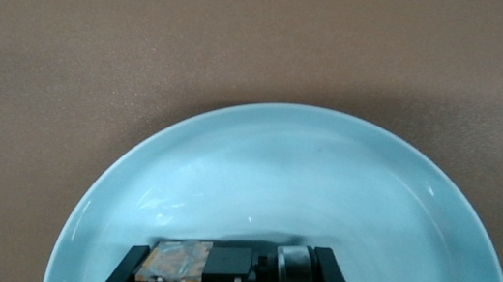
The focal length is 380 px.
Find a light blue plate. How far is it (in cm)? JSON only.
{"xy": [300, 174], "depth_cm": 15.4}
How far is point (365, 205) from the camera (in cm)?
15.4
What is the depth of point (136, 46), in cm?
16.0
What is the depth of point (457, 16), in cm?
16.0
